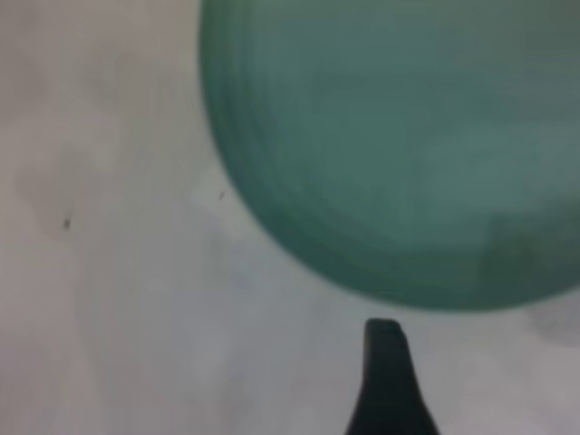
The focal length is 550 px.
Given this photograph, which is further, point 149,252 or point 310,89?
point 149,252

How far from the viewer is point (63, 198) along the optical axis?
33.6 cm

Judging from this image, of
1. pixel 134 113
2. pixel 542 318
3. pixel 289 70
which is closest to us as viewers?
pixel 542 318

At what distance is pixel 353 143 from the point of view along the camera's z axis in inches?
9.48

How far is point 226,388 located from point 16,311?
170mm

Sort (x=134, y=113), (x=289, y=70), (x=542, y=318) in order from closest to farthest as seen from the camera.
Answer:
(x=542, y=318) → (x=289, y=70) → (x=134, y=113)

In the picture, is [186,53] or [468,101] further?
[186,53]

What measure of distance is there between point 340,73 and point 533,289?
0.389 feet

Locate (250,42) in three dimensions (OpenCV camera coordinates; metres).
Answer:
(-0.016, -0.084, 0.257)

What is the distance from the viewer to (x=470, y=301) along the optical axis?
0.23 m

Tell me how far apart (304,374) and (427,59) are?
0.16 metres

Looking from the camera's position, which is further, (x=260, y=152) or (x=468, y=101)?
(x=260, y=152)

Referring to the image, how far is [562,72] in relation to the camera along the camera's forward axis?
0.660 feet

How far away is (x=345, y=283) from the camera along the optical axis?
0.25 metres

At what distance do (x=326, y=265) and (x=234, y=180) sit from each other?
0.206 ft

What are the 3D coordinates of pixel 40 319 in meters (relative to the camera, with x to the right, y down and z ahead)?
(-0.159, 0.064, 0.363)

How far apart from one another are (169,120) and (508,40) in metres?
0.17

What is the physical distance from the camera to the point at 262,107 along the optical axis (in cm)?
25.9

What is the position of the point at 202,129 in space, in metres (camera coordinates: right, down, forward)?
(-0.042, -0.048, 0.281)

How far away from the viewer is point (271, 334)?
0.910ft

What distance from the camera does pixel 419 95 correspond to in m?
0.23

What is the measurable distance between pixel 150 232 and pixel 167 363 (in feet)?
0.25

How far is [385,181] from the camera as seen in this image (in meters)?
0.24
